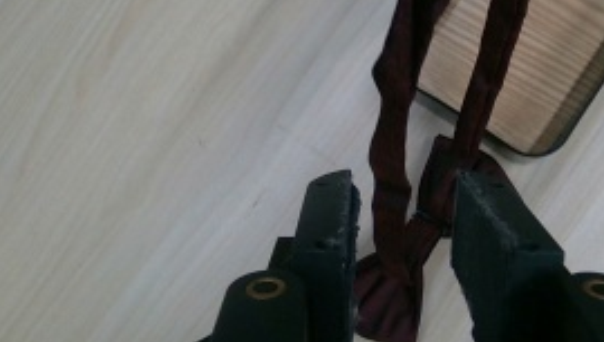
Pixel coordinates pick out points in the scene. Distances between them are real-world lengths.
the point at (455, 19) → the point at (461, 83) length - 1.5 in
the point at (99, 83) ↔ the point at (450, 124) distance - 8.9 in
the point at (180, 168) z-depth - 12.3 in
